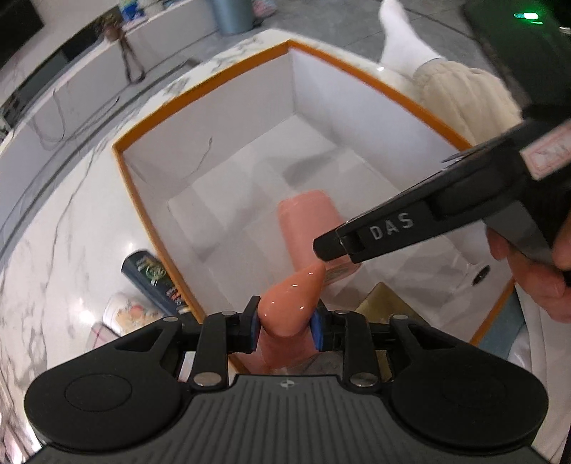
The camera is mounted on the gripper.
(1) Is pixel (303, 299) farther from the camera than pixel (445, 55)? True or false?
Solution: False
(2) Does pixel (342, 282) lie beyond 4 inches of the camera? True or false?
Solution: True
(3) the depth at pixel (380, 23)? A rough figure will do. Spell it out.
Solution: Forty-eight inches
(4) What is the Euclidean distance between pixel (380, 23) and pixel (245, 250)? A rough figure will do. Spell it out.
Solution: Seventy inches
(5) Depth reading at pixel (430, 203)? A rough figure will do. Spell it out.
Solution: Three inches
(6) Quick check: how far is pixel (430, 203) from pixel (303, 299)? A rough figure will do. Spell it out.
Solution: Three inches
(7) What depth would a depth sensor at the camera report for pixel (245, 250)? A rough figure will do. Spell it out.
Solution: Eleven inches
